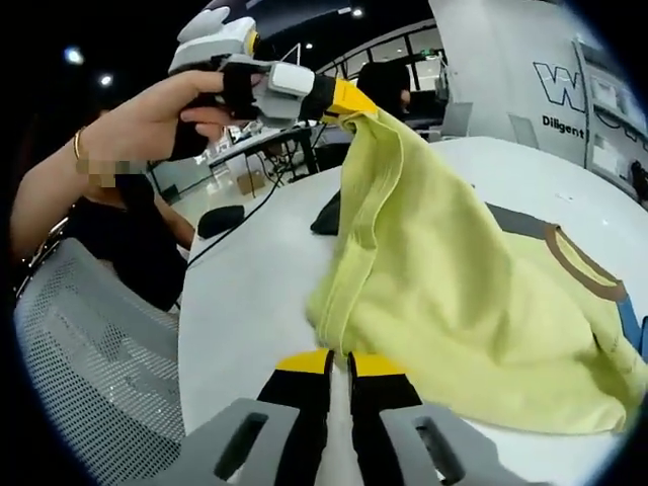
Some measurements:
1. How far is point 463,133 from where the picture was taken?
139.2 cm.
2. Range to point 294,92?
11.7 cm.
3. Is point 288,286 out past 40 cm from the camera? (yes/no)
No.
